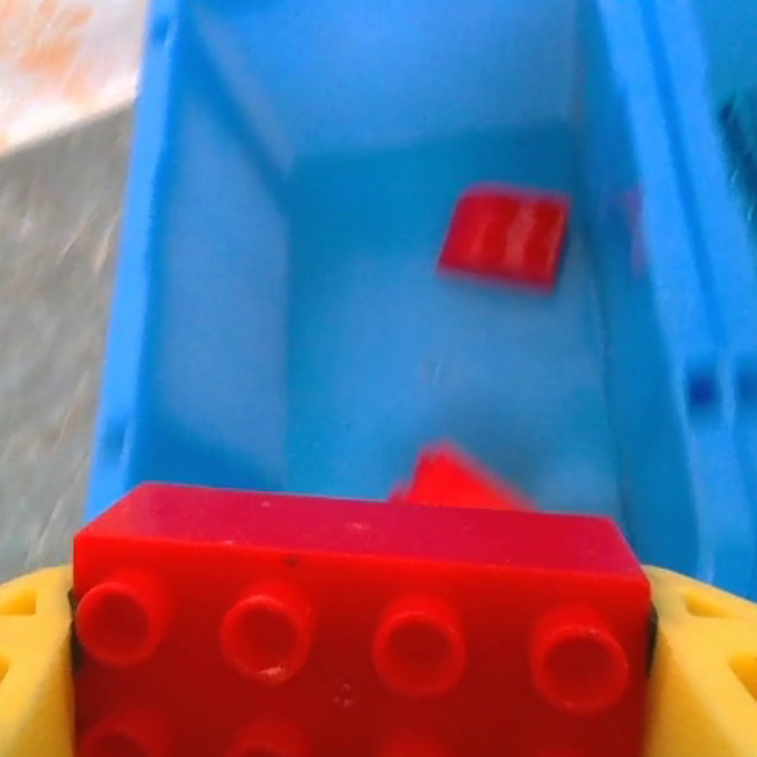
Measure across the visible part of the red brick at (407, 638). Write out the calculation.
Real span ≈ 5.8 cm
Edges: (74, 638), (652, 638)
Apparent span = 652 - 74 = 578 px
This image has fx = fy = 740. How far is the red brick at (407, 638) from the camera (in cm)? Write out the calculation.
Distance from the camera = focal length * real span / apparent span = 740 * 5.8 / 578 = 7.4 cm
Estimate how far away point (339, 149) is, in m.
0.33
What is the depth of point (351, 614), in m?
0.07
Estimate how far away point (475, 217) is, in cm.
29.1
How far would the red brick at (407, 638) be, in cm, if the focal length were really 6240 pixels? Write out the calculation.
Distance from the camera = focal length * real span / apparent span = 6240 * 5.8 / 578 = 62.6 cm
